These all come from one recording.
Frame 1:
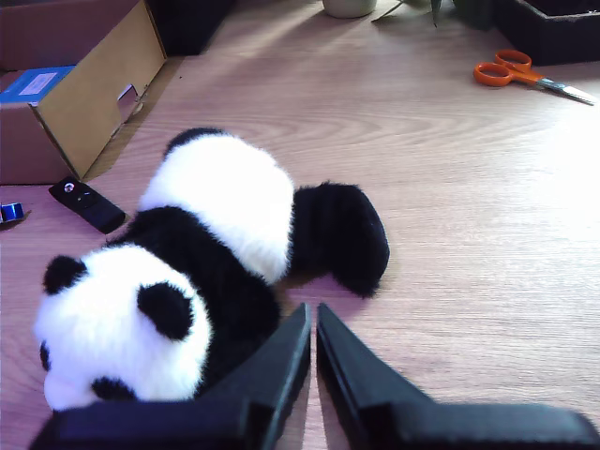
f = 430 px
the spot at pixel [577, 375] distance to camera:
186 millimetres
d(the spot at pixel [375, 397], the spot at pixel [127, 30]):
409 millimetres
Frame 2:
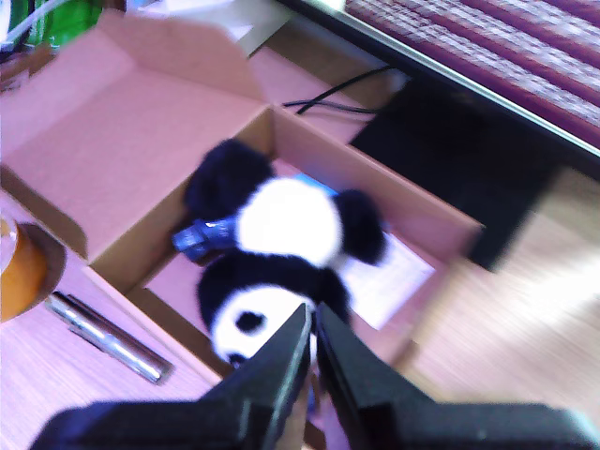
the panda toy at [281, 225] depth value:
305 millimetres
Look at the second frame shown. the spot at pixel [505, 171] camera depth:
425 millimetres
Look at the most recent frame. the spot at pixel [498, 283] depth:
373 millimetres
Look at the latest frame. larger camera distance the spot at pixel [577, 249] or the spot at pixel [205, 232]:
the spot at pixel [577, 249]
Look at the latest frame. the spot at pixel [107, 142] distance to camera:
368 millimetres
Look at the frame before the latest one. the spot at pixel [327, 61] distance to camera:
392 millimetres
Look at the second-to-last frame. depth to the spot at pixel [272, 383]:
84 millimetres
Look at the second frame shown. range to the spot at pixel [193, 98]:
401 millimetres
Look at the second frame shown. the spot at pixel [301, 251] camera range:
303 millimetres
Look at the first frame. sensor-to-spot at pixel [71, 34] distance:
461 millimetres
